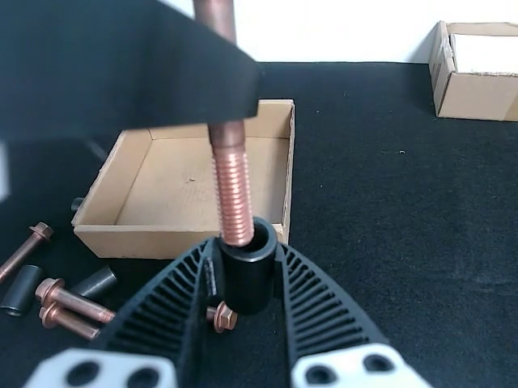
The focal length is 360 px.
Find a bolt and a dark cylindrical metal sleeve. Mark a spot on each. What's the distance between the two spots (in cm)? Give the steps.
Bolt: pixel (49, 291), depth ≈ 24.2 cm
Dark cylindrical metal sleeve: pixel (19, 299), depth ≈ 26.2 cm
Difference in the image plane ≈ 3.6 cm
Depth difference = 26.2 − 24.2 = 2.0 cm
Straight-line distance = √(difference in the image plane² + depth difference²) = √(3.6² + 2.0²) = 4.1 cm
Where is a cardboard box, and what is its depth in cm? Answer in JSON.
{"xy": [148, 208], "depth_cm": 32.3}
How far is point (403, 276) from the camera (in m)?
0.255
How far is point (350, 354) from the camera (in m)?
0.078
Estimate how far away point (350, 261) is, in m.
0.267
